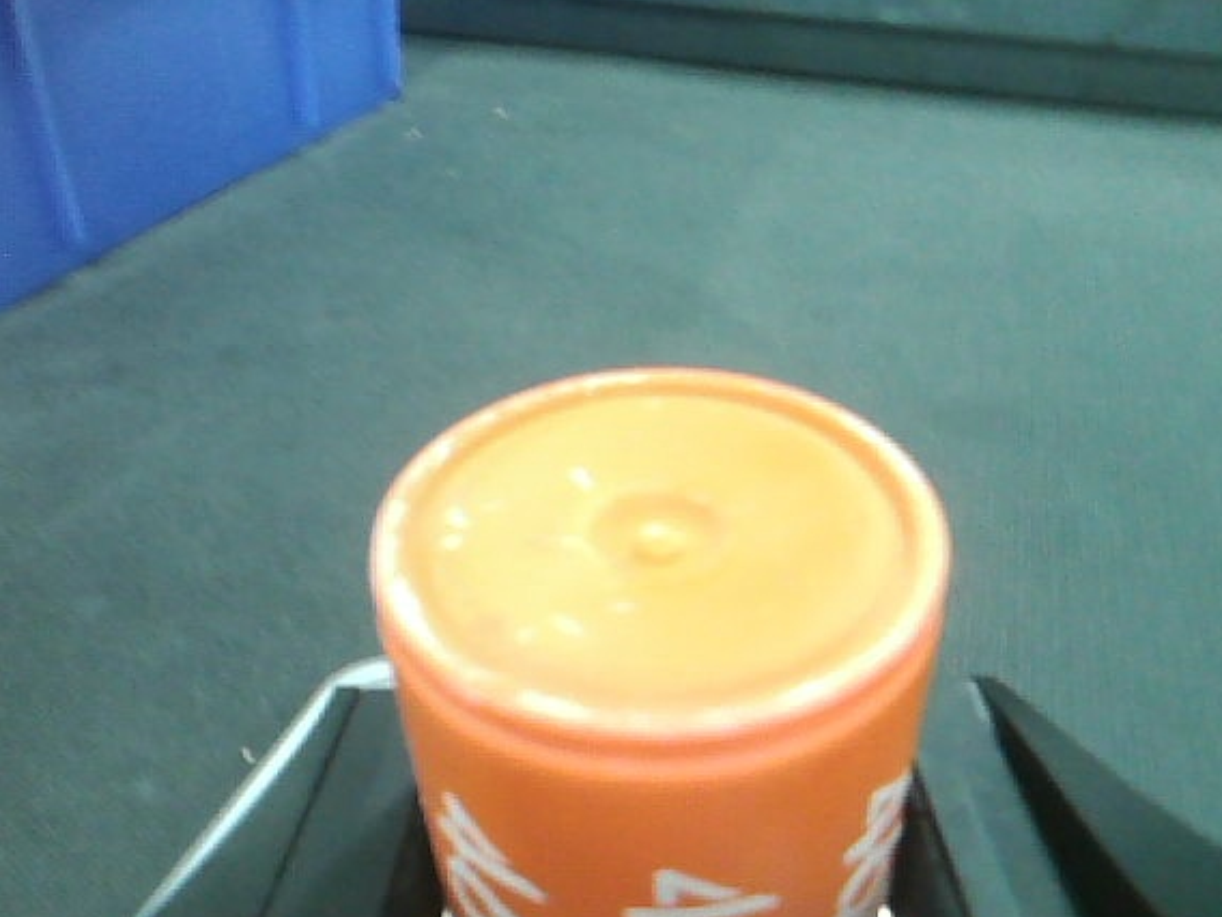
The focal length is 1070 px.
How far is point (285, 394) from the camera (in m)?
0.395
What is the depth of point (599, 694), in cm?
6.7
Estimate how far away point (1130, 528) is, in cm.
34.3
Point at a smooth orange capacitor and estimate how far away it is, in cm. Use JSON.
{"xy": [663, 584], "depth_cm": 7.5}
